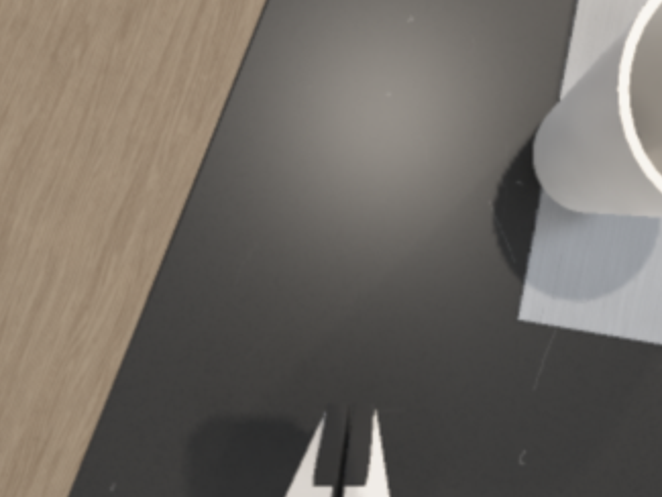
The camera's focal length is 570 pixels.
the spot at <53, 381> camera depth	104.9 cm
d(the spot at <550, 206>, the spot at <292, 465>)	16.8 cm
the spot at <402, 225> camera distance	26.0 cm
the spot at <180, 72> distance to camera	106.6 cm
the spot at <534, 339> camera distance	25.9 cm
